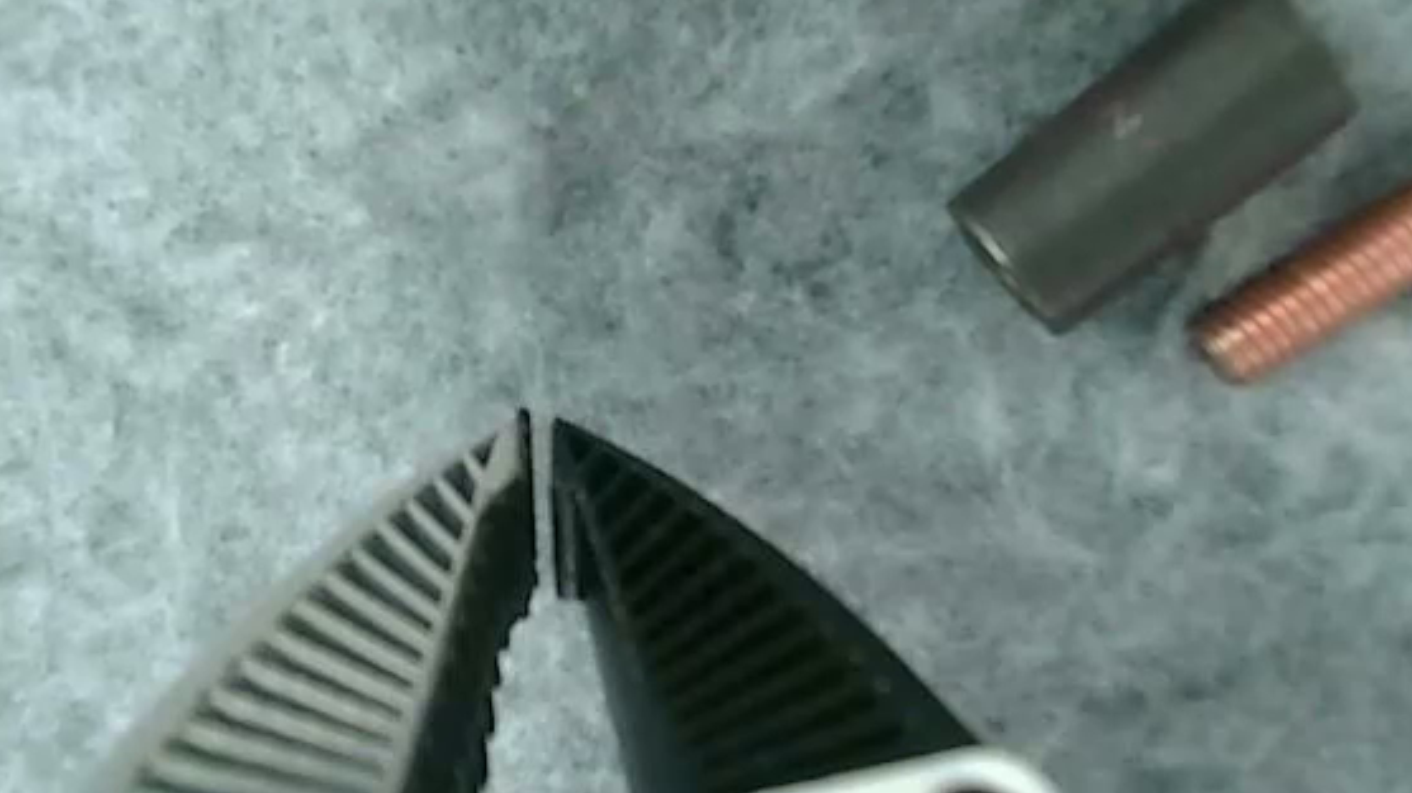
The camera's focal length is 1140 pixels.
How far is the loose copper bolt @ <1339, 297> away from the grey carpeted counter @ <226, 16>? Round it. 12 cm
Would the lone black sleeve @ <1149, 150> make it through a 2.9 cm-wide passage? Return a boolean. true
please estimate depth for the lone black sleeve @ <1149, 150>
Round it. 11 cm
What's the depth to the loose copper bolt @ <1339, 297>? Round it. 11 cm
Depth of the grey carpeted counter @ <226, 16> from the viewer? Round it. 12 cm
